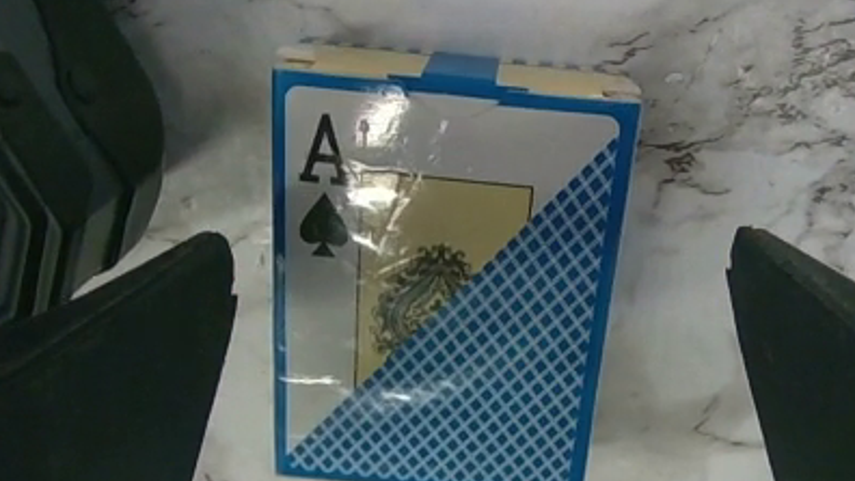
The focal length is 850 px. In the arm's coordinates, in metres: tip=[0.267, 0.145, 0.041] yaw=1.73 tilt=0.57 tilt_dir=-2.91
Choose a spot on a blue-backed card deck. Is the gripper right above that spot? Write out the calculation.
Blue-backed card deck: pixel (452, 186)
Going straight down, the gripper lands at: (484, 237)
Error right in the image ~ -0.005 m
Error up in the image ~ 0.010 m
Image right, in the arm's axes = (cos(yaw), sin(yaw)) = (cos(1.73), sin(1.73)) = (-0.159, 0.987)
Image up, in the arm's axes = (-sin(yaw), cos(yaw)) = (-0.987, -0.159)
Move = error right * image right + error up * image up = -0.005 * (-0.159, 0.987) + 0.010 * (-0.987, -0.159) = (-0.009, -0.007) m
Target = tip + move = (0.267, 0.145) + (-0.009, -0.007) = (0.258, 0.138) m
Length of the move = sqrt((-0.009)**2 + (-0.007)**2) = 0.011 m
Lined up (within 0.02 m)? 0.011 < 0.02, so yes
